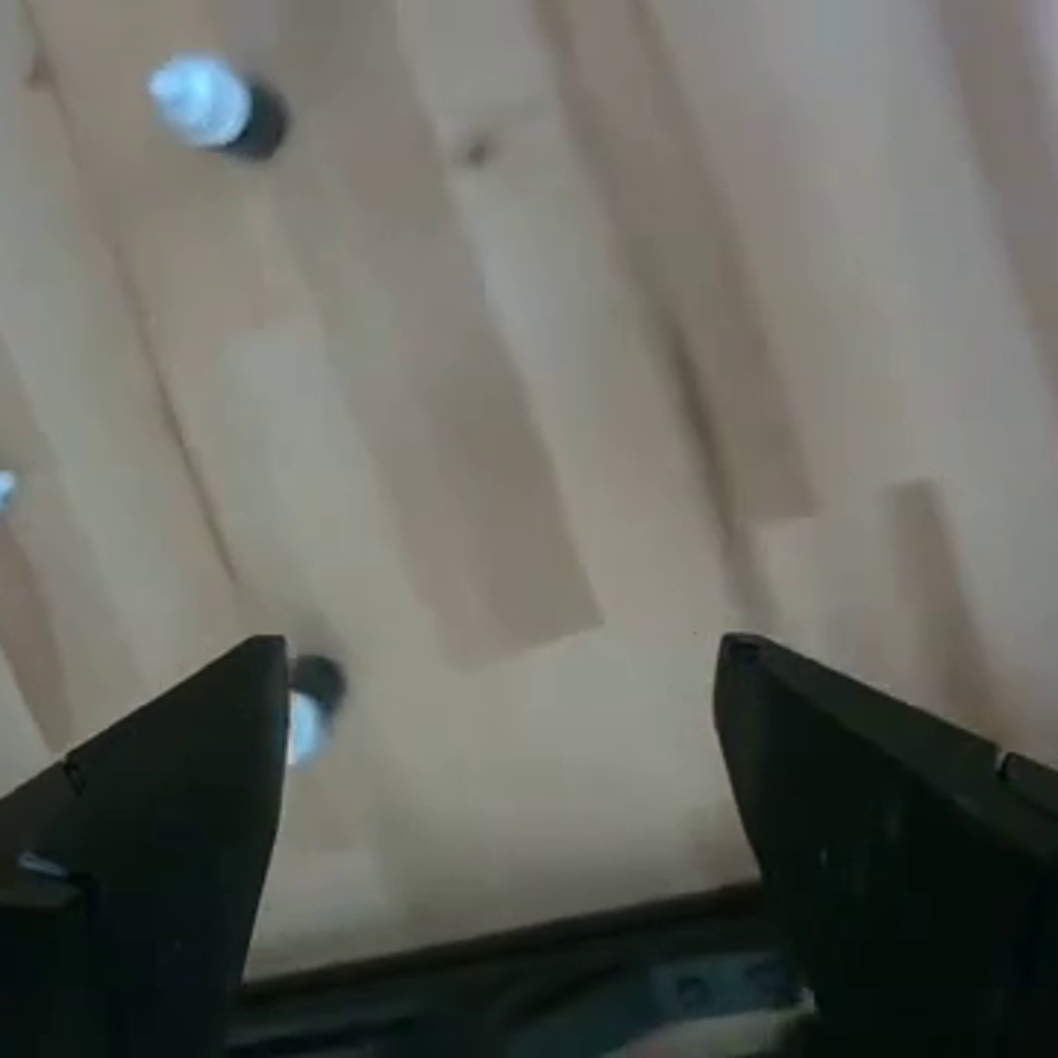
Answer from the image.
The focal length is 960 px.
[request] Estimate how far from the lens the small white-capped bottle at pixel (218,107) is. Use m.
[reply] 0.208
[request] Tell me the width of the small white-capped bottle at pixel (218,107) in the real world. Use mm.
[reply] 18
